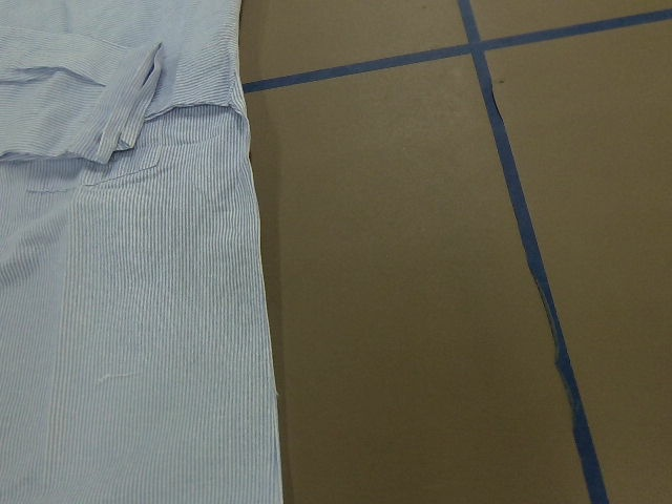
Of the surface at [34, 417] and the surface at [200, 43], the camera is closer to the surface at [34, 417].
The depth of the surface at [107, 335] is 342 mm.
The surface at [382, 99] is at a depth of 388 mm.
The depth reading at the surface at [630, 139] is 352 mm.
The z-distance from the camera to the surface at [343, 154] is 375 mm.
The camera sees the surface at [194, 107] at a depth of 404 mm.
